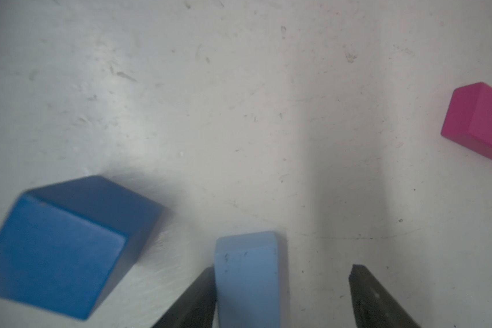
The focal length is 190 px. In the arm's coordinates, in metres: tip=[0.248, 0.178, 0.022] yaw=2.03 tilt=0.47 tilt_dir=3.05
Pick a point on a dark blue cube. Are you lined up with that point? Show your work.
Dark blue cube: pixel (63, 248)
Where the gripper would land: (272, 270)
Offset right in the image ≈ -0.069 m
Offset up in the image ≈ 0.029 m
Image right, in the arm's axes = (cos(yaw), sin(yaw)) = (cos(2.03), sin(2.03)) = (-0.443, 0.896)
Image up, in the arm's axes = (-sin(yaw), cos(yaw)) = (-0.896, -0.443)
Move = offset right × image right + offset up × image up = -0.069 × (-0.443, 0.896) + 0.029 × (-0.896, -0.443) = (0.005, -0.075) m
New position = tip + move = (0.248, 0.178) + (0.005, -0.075) = (0.253, 0.103) m
Length of the move = √(0.005² + (-0.075)²) = 0.075 m
Lined up (within 0.02 m)? 0.075 ≥ 0.02, so no
